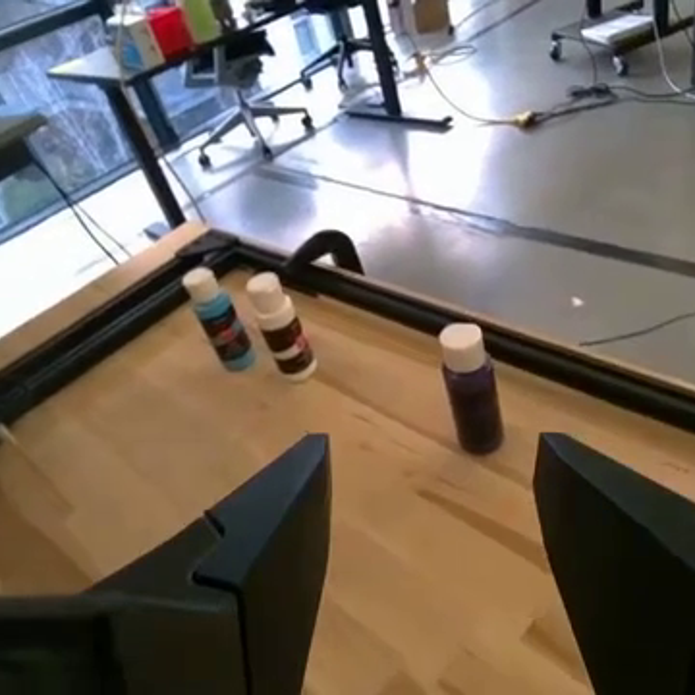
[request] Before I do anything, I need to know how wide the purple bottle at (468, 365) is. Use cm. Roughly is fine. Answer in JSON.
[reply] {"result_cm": 3}
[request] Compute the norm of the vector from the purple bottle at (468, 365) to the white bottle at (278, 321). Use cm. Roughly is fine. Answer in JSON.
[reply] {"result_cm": 19}
